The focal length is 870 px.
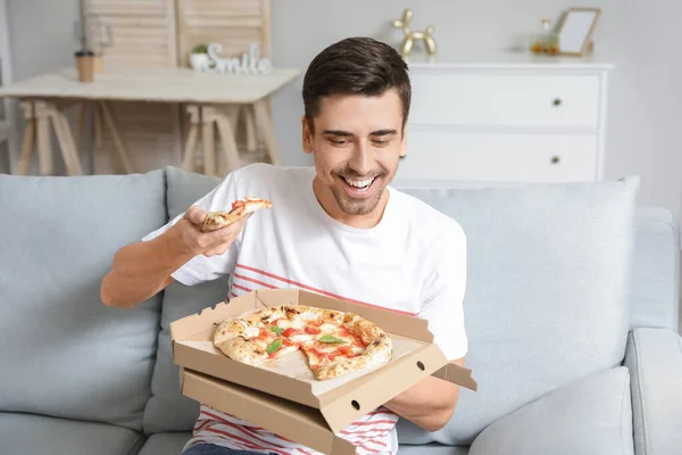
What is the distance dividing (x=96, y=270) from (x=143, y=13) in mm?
2816

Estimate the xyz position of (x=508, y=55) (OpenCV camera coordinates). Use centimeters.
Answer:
(77, -79, 403)

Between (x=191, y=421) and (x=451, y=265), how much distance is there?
25.8 inches

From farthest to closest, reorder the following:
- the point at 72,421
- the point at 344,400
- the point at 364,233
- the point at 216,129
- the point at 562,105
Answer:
the point at 216,129 → the point at 562,105 → the point at 72,421 → the point at 364,233 → the point at 344,400

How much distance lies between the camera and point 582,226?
69.5 inches

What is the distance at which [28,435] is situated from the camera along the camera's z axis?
184cm

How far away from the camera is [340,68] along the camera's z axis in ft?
5.02

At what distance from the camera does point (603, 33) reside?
13.6ft

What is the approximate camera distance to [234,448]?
1.54 meters

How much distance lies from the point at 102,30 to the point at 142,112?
17.7 inches

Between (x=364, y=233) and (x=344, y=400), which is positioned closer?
(x=344, y=400)

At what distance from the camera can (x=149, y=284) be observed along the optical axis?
1.62 metres

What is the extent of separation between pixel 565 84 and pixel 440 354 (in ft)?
8.43

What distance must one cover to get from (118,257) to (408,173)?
2354 millimetres

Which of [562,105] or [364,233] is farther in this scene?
[562,105]

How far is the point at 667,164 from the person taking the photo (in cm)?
423

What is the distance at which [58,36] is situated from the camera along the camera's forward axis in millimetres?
4590

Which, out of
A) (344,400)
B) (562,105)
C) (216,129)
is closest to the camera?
(344,400)

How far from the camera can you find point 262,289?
4.99ft

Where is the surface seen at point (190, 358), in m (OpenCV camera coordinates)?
(-0.22, 0.19, 1.28)

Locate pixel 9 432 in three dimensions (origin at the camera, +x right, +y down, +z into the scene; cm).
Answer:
(-70, 43, 184)

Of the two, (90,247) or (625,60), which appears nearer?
(90,247)

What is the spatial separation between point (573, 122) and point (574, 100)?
0.09m
